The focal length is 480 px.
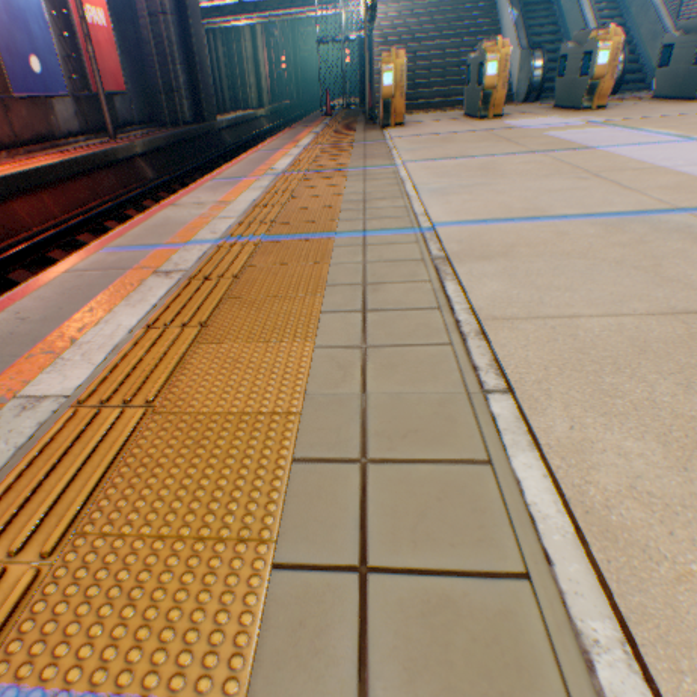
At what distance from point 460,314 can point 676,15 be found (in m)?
18.6

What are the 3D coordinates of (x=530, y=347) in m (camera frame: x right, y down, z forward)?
(0.63, 0.00, 1.78)

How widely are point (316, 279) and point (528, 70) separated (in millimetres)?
14030

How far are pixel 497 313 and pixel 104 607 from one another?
1.72 metres

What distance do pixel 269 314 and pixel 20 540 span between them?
1370mm

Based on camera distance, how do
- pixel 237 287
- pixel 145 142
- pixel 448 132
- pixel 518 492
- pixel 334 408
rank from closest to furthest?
pixel 518 492 < pixel 334 408 < pixel 237 287 < pixel 448 132 < pixel 145 142

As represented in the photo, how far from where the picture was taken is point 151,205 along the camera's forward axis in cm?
1111

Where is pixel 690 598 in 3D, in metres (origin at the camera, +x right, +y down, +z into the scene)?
(0.61, 0.46, 0.91)

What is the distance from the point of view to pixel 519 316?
202 cm

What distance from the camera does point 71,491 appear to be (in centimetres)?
120

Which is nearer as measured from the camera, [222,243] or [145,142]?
[222,243]

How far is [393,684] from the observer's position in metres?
0.79

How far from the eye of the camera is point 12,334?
2.17m

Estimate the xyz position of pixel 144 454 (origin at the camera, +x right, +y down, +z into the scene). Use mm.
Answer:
(-596, 311, 1330)

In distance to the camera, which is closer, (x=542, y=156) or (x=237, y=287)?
(x=237, y=287)

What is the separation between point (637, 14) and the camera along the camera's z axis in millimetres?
16248

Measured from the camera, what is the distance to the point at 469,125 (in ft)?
31.8

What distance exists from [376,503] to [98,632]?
65cm

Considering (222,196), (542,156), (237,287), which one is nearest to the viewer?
(237,287)

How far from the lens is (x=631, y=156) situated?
530 cm

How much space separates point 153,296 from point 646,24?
18.7 metres

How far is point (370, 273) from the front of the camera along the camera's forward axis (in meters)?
2.64

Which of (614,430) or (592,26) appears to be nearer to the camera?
(614,430)
